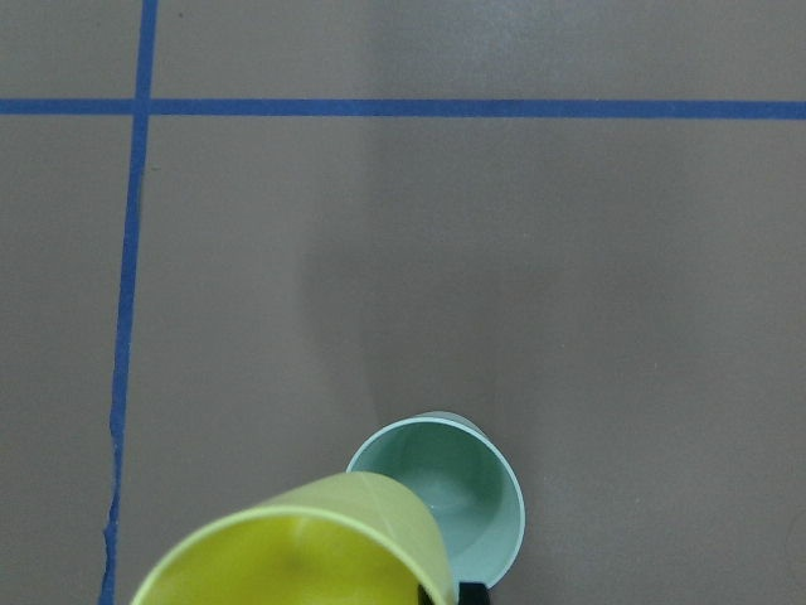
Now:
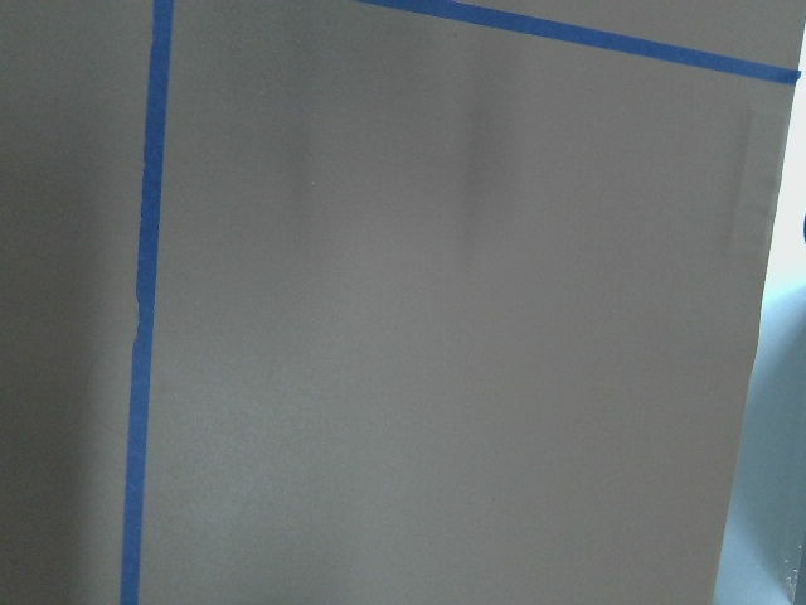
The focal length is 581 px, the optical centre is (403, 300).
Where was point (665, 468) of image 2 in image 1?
out of view
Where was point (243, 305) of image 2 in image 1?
out of view
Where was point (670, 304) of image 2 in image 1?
out of view
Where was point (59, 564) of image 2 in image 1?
out of view
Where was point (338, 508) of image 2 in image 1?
out of view
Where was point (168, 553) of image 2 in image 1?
out of view
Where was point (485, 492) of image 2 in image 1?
out of view
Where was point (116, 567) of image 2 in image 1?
out of view
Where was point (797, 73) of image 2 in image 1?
out of view
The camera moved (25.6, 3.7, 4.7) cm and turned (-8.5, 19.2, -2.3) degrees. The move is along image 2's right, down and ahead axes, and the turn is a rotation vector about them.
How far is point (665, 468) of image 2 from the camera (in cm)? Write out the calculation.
In image 1: out of view, so can't triangulate
Depth by eye ≈ 40.8 cm
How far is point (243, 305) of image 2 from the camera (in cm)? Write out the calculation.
In image 1: out of view, so can't triangulate
Depth by eye ≈ 33.1 cm
